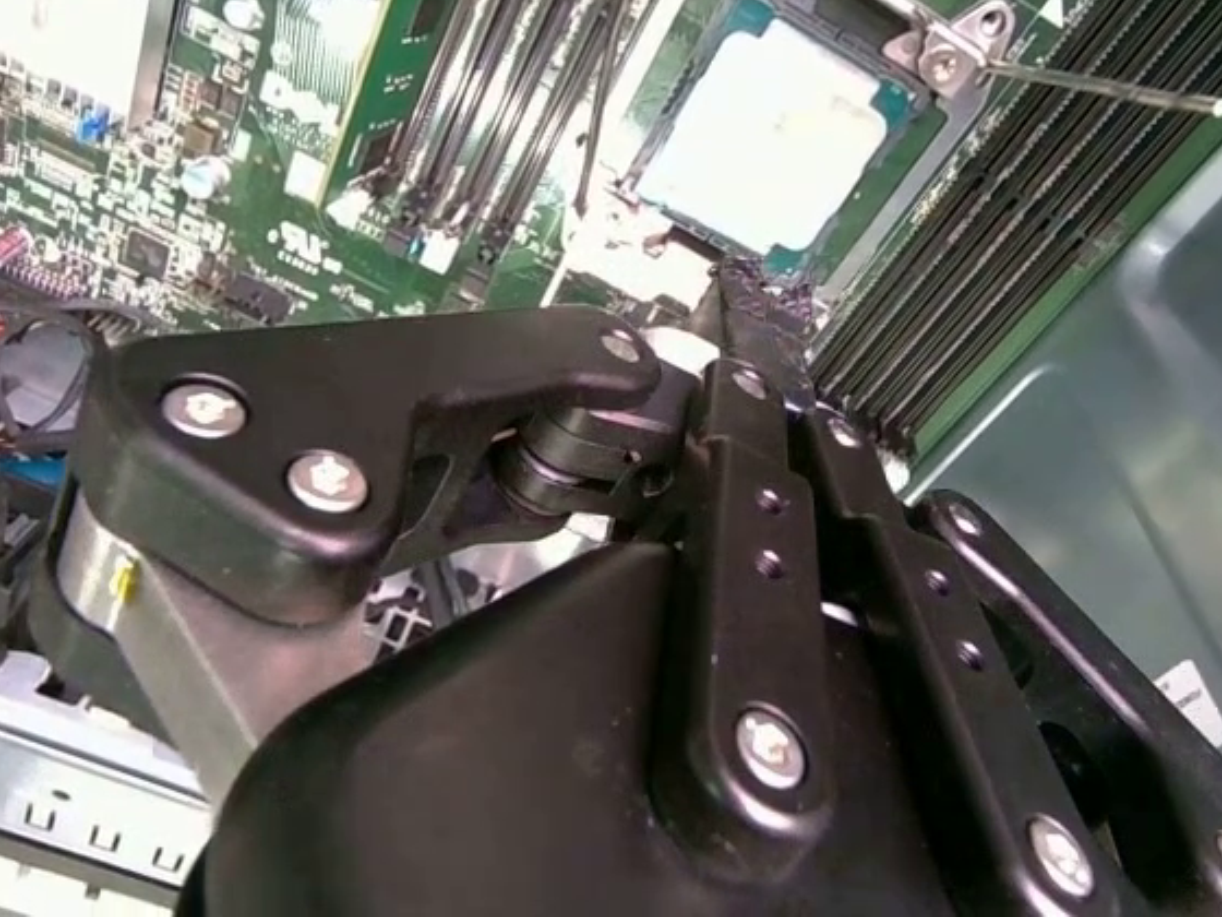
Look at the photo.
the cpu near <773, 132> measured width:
1.7in
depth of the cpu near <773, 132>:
7.8in
